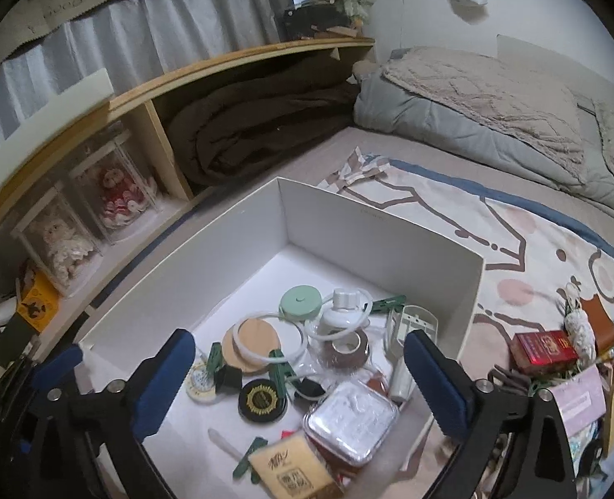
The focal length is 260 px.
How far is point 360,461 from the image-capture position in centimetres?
15.9

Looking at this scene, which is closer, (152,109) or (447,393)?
(447,393)

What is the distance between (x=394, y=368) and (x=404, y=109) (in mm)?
672

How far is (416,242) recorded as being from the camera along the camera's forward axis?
0.240 meters

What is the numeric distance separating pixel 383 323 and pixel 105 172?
632mm

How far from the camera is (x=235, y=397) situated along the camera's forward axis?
9.21 inches

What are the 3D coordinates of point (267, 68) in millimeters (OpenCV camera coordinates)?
(-108, -516, 590)

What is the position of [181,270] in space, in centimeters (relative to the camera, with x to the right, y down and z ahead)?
(-13.5, 2.2, 25.0)

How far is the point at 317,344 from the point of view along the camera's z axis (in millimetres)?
265

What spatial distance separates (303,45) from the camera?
0.586 m

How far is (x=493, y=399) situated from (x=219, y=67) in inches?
25.44

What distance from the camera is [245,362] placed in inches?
9.75

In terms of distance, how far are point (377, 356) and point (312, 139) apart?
21.75 inches

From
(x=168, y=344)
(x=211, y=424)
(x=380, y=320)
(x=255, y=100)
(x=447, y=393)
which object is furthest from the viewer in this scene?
(x=255, y=100)

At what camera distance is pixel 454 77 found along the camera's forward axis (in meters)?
0.527

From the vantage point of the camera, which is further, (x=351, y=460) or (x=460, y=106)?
(x=460, y=106)

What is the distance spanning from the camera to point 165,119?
0.454m

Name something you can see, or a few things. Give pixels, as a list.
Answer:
- patterned bedspread [538, 264]
